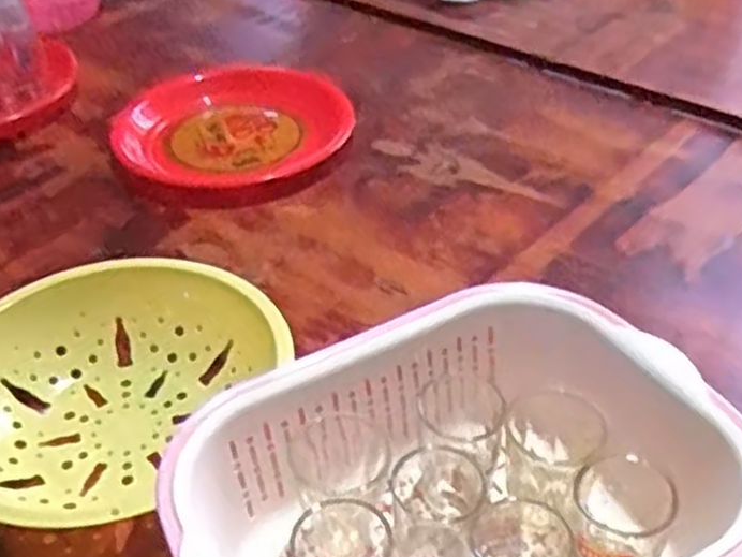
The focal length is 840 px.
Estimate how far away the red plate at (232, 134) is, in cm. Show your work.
Endpoints: (112, 153), (353, 105)
Actual size ~ 27.1 cm
Apparent size = sqrt((353 - 112)**2 + (153 - 105)**2) = 246 px
Depth = focal length * actual size / apparent size = 840 * 27.1 / 246 = 92.5 cm
